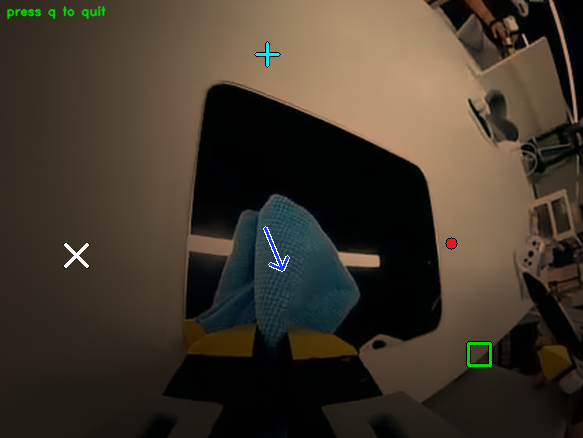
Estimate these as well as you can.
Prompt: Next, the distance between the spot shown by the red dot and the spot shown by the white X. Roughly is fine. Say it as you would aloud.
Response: thirty-four centimetres

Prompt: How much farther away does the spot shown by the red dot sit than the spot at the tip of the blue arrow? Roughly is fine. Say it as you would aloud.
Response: seventeen centimetres

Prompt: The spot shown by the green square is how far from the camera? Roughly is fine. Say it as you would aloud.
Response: thirty centimetres

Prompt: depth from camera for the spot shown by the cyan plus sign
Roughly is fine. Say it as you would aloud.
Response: twenty centimetres

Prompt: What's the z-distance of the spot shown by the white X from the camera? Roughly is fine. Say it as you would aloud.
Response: ten centimetres

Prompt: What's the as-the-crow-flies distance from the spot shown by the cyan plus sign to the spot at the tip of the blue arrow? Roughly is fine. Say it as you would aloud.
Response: sixteen centimetres

